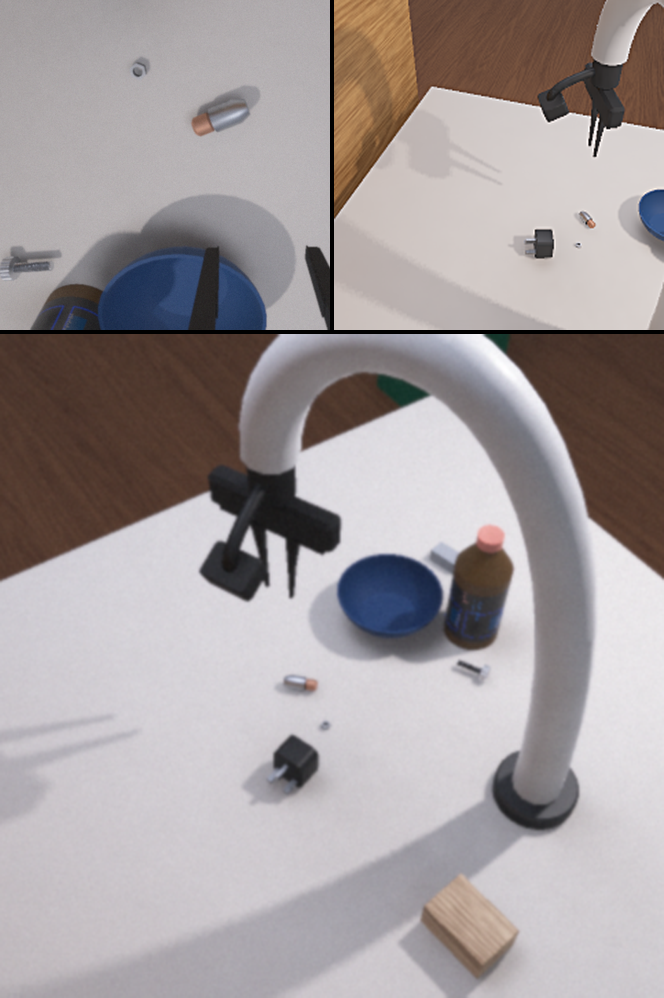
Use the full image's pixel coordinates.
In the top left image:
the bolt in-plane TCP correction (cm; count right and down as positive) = -18.0, +13.6
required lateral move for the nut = left
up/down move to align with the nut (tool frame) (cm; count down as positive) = -1.8
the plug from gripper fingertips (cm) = 15.2
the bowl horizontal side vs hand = left
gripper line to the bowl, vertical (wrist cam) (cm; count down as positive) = +16.8
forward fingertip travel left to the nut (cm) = 16.5
